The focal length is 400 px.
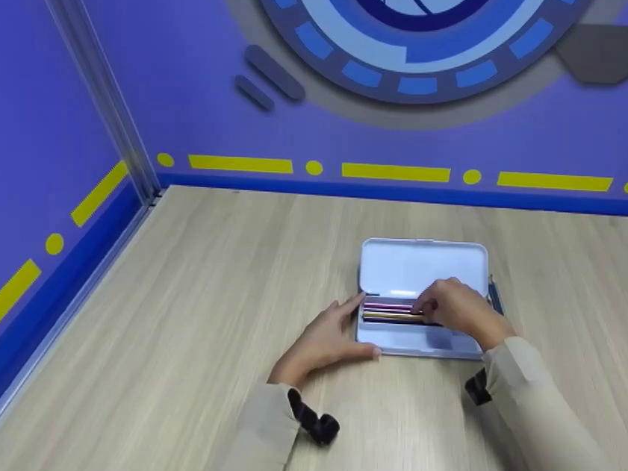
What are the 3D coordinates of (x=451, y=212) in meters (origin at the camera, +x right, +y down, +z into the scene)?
(0.277, -0.045, 0.769)

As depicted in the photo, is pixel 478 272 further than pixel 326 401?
Yes

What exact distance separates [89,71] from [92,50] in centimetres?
3.7

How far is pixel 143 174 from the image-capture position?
0.88 m

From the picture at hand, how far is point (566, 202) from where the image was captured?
2.458 feet

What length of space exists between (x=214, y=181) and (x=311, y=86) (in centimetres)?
31.2

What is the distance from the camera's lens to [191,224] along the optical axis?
800 mm

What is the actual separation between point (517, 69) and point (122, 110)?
2.331ft

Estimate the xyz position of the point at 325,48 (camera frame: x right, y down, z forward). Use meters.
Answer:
(0.019, -0.309, 0.642)

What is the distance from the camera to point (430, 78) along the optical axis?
2.106 ft

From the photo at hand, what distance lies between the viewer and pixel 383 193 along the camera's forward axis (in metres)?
0.81

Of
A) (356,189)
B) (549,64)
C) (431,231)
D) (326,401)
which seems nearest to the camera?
(326,401)

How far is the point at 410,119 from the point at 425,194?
166 mm

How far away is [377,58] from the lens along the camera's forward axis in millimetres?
635

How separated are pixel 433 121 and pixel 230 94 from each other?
0.38 meters

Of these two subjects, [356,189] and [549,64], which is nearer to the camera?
[549,64]

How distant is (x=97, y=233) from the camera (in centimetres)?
79.5

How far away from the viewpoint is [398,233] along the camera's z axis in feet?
2.44

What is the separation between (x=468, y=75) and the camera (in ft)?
2.06

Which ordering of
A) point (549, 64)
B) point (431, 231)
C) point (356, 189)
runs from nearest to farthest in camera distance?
point (549, 64) < point (431, 231) < point (356, 189)

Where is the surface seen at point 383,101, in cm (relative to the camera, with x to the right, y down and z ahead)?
(12.4, -24.0, 68.7)

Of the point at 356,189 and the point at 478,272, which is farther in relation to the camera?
the point at 356,189

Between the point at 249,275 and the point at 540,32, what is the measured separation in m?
0.61
